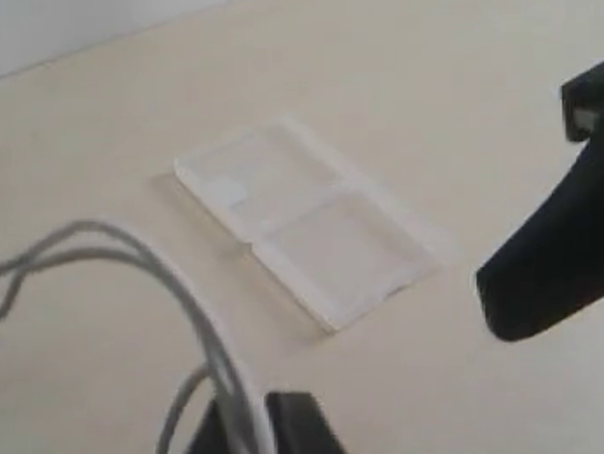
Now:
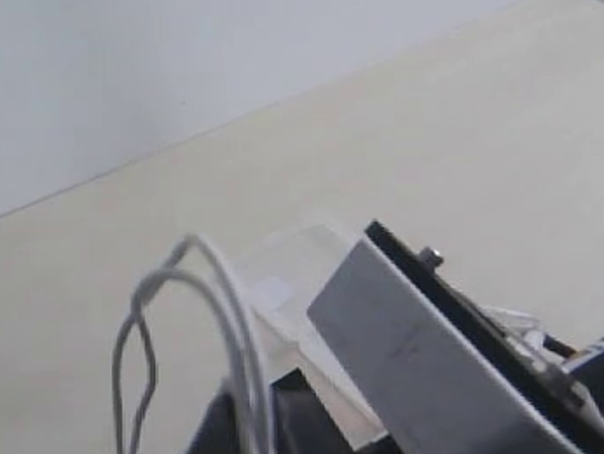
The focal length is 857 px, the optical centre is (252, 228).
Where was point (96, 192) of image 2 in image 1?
[44, 78]
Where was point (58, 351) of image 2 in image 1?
out of view
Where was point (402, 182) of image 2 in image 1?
[367, 86]
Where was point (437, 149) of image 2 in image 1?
[405, 54]
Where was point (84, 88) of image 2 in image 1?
out of view
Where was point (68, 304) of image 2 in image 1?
[10, 193]
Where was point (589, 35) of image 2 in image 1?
out of view
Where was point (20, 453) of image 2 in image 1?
out of view
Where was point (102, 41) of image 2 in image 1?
out of view
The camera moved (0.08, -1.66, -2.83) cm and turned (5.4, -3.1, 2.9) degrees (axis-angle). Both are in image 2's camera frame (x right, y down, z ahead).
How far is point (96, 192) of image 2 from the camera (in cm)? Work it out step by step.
Match in image 1: (44, 78)
Lens distortion: small
With the camera's turn undone = (44, 78) rotated by (-5.4, 3.1, -2.9) degrees = (89, 171)
Shift in y = 171 - 192 = -21 px
Pixels from centre = 171 - 228 = -57 px
Depth = (focal length × move down - pixels from centre × move ahead) / shift = (857 × (-1.66) - (-57) × (-2.83)) / (-21) = (-1422.62 - 161.31) / (-21) = -1583.93 / (-21) = 75.4 cm
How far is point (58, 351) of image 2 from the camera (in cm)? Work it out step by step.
Match in image 1: out of view, so can't triangulate
Depth by eye ≈ 62.6 cm
